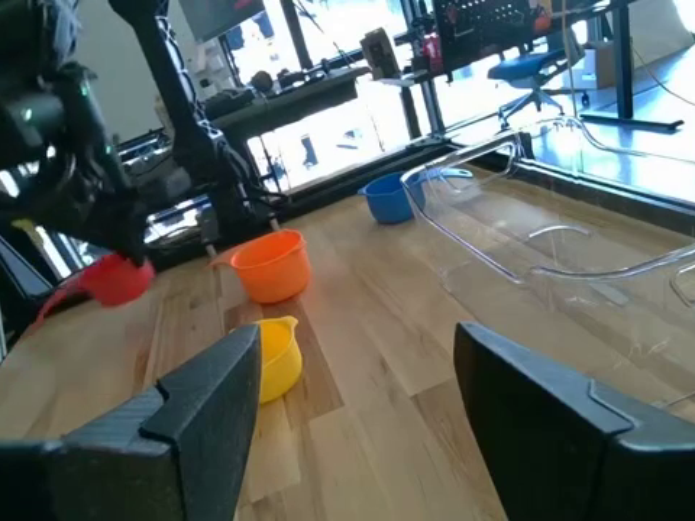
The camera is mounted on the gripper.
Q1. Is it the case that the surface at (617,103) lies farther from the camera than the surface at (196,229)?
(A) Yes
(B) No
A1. (A) Yes

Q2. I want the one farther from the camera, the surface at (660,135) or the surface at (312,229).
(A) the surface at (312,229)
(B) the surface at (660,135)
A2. (B) the surface at (660,135)

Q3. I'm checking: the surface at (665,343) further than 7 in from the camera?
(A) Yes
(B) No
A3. (A) Yes

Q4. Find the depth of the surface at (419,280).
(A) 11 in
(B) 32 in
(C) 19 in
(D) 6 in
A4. (C) 19 in

